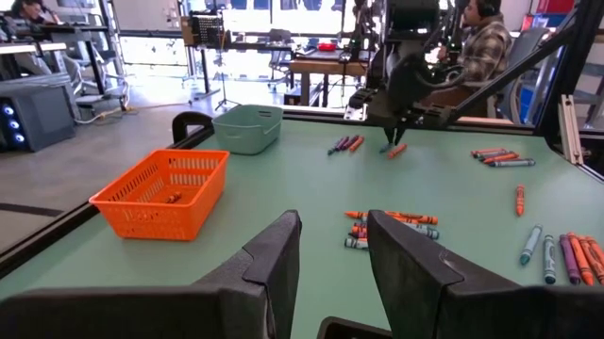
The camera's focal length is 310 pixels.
Relative to the jaws, the side-to-side position of the orange-red crayon located at (581,260) is 28.8 cm to the right.
Measured along the approach axis, the fingertips are short of the orange-red crayon located at (581,260) by 17.9 cm.
Looking through the wrist camera, the vertical separation between the gripper's forward line and the orange-red crayon located at (581,260) is 14.5 cm down.
